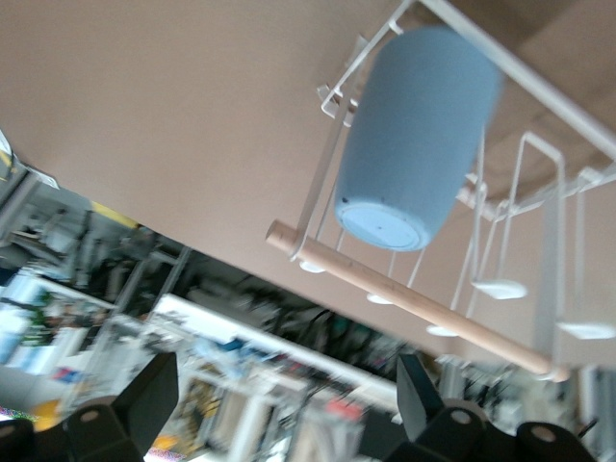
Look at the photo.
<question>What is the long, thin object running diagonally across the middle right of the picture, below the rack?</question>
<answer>A wooden rod</answer>
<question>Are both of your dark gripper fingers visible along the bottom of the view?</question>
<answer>Yes, both are visible.</answer>
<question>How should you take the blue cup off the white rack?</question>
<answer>Grip its sides gently and avoid bumping the wires.</answer>
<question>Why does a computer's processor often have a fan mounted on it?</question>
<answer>The fan moves heat away so the processor doesn't overheat.</answer>
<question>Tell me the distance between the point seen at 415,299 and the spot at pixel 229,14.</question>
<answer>26.5 cm.</answer>
